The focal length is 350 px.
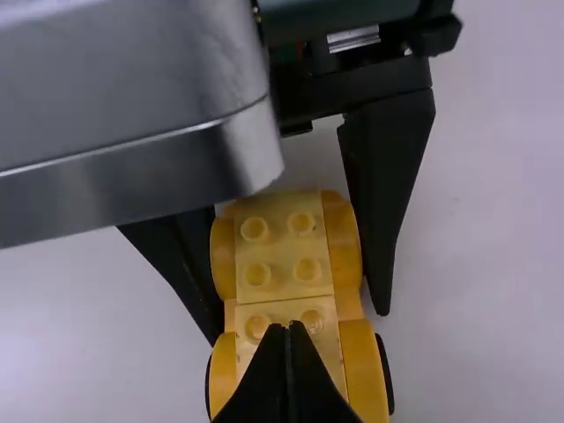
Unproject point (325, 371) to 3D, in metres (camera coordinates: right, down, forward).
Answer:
(0.008, 0.030, 0.066)

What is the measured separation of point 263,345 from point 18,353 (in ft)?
0.450

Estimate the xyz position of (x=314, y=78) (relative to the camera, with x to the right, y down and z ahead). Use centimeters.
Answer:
(0.8, -3.4, 8.5)

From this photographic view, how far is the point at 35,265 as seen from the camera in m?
0.166

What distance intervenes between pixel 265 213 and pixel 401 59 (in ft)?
0.195

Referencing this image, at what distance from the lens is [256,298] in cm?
10.7

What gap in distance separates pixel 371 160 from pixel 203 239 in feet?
0.192

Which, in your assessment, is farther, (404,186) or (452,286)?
(452,286)

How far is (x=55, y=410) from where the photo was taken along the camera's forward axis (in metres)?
0.139

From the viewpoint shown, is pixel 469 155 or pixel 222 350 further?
pixel 469 155

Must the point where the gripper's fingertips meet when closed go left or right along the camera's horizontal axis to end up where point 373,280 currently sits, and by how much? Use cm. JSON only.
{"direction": "right", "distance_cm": 3.1}

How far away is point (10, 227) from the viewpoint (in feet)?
0.208

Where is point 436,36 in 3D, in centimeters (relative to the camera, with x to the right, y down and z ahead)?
(3.3, -3.9, 7.5)

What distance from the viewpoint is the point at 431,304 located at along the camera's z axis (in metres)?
0.135

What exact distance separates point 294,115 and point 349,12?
1.20 inches

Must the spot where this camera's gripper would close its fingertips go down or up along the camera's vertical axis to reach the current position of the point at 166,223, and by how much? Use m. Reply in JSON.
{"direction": "up", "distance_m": 0.032}

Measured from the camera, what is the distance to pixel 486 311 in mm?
132

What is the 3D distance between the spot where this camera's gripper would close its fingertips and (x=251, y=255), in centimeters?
2.9

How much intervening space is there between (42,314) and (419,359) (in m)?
0.163

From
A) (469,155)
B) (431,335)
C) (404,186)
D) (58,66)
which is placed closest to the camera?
(58,66)

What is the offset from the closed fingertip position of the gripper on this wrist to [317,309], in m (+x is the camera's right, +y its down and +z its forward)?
(0.010, -0.007, 0.009)

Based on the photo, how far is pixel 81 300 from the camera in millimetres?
156

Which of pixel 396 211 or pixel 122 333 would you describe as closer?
pixel 396 211

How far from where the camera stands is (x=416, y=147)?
94 mm

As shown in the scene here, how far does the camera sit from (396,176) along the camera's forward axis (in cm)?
9.9

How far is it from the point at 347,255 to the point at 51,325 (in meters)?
0.137

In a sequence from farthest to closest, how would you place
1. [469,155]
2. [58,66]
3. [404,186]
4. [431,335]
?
1. [469,155]
2. [431,335]
3. [404,186]
4. [58,66]
